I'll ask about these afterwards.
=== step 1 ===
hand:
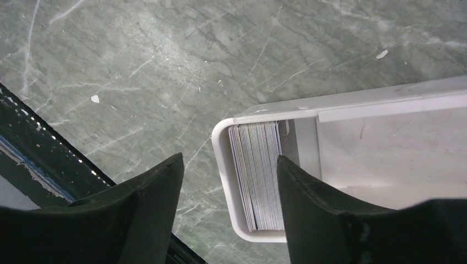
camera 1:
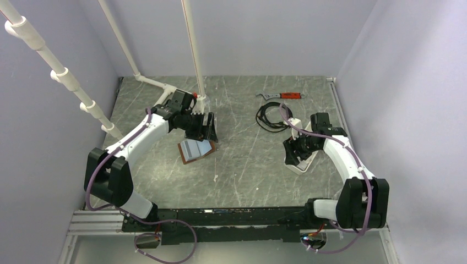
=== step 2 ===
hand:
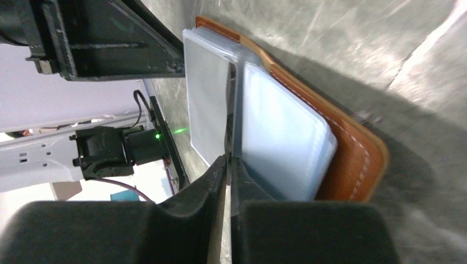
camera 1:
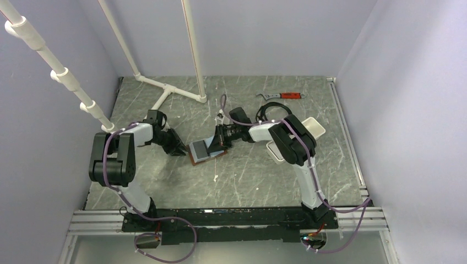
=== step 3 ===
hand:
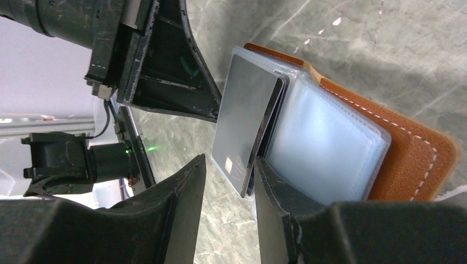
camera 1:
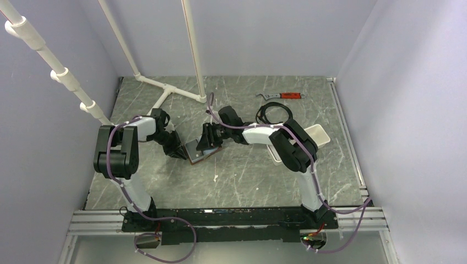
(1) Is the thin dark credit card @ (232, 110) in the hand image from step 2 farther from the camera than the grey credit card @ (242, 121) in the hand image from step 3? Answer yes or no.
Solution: No
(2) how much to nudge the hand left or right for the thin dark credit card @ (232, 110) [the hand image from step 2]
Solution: 0.3 centimeters right
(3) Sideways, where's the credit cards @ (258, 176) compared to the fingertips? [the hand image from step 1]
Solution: 2.0 centimeters right
